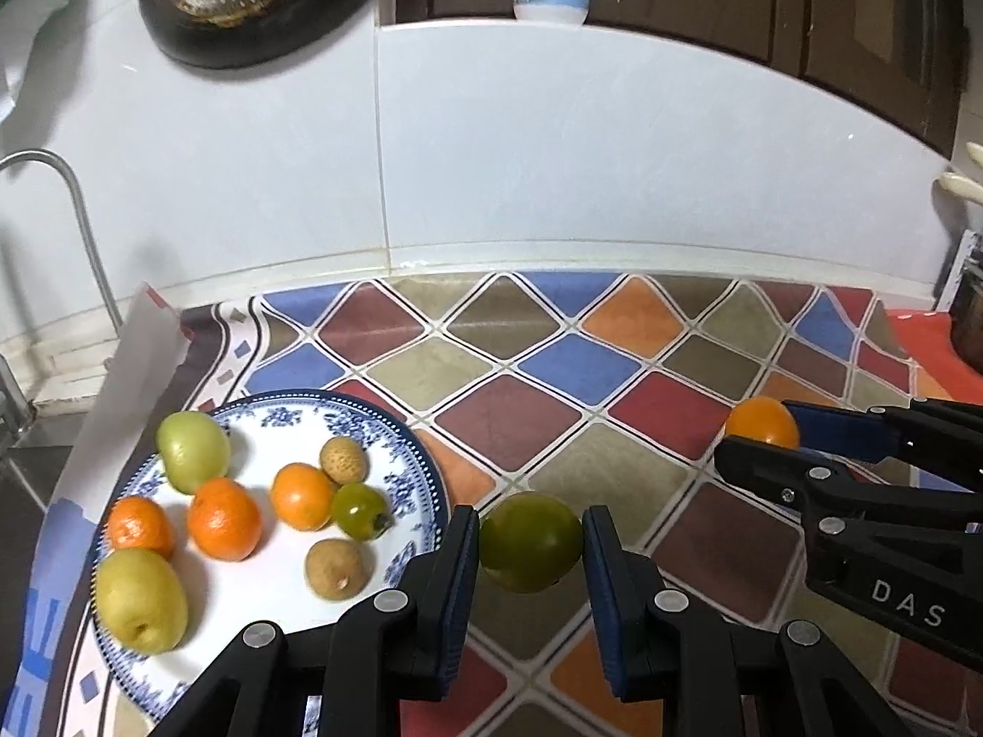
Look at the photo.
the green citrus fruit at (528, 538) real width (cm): 2.8
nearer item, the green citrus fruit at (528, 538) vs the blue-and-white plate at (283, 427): green citrus fruit
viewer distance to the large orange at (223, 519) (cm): 16.7
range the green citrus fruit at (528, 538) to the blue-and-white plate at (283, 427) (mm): 210
